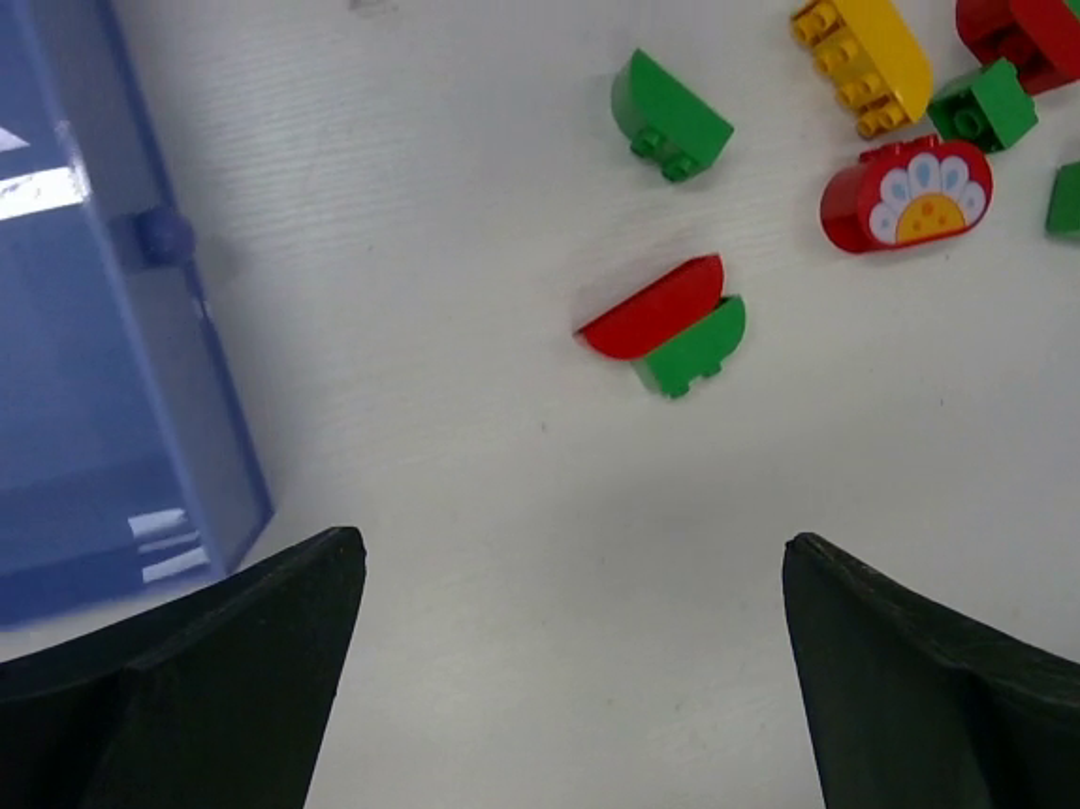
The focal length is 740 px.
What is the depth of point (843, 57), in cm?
28.9
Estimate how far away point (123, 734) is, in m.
0.07
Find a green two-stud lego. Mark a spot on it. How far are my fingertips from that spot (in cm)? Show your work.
Where the fingertips would meet: at (567, 547), depth ≈ 14.9 cm
Green two-stud lego: at (984, 108), depth ≈ 29.6 cm
Forward = object depth − fingertip depth = 29.6 − 14.9 = 14.7 cm
Right of the fingertips ≈ 16.5 cm
Down from the fingertips ≈ -16.2 cm
Straight-line distance = √(forward² + right² + down²) = √(14.7² + 16.5² + (-16.2)²) = 27.4 cm
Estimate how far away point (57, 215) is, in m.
0.26
